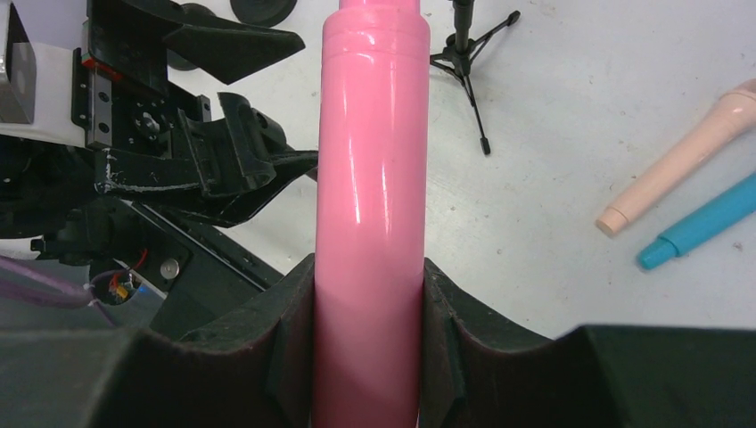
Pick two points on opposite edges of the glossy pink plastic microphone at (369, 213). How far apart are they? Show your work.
Physical size ~ 3.0 cm
Endpoints: (318, 212), (424, 215)
Apparent size = sqrt((424 - 318)**2 + (215 - 212)**2) = 106 px
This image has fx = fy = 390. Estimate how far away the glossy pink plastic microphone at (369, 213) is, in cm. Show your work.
Distance from the camera = focal length * physical size / apparent size = 390 * 3.0 / 106 = 11.0 cm
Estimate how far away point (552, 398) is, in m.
0.042
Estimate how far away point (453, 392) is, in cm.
7.2
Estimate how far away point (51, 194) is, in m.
0.262
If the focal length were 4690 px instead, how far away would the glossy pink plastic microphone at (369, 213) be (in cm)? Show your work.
Distance from the camera = focal length * physical size / apparent size = 4690 * 3.0 / 106 = 132.7 cm
